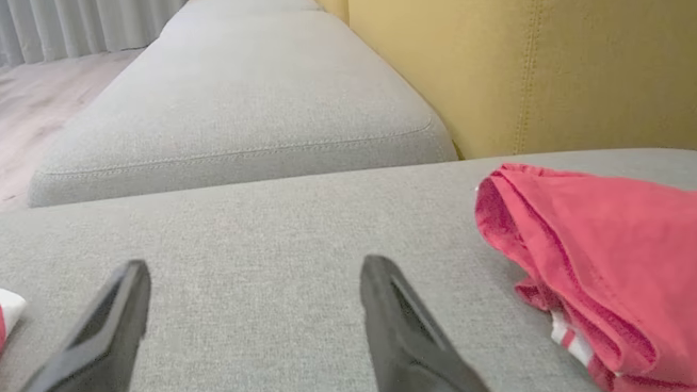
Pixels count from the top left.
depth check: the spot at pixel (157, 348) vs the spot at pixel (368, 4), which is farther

spot at pixel (368, 4)

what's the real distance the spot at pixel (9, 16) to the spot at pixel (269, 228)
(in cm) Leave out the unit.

388.9

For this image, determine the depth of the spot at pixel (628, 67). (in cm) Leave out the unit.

60.2

